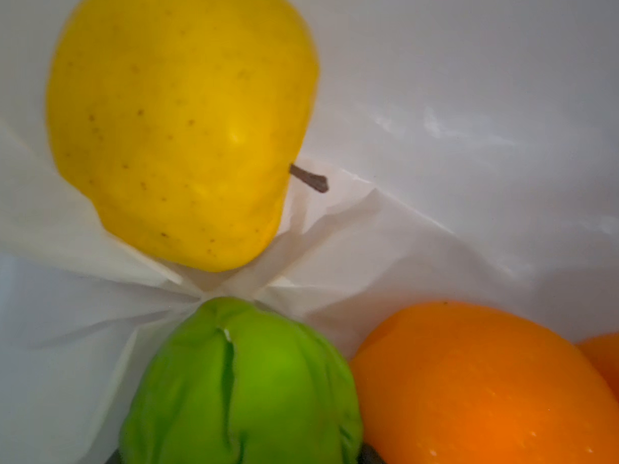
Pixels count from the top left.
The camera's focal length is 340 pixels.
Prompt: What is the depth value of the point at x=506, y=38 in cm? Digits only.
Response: 18.4

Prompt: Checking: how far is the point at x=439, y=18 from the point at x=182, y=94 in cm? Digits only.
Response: 15.0

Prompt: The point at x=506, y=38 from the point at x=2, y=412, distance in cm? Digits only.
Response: 26.0

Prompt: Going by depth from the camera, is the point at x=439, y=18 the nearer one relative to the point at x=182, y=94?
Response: No

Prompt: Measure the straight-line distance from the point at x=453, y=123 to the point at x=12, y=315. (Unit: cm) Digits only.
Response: 19.8

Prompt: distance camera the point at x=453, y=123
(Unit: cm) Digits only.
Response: 16.8

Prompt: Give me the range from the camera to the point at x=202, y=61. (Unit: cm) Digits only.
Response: 6.9

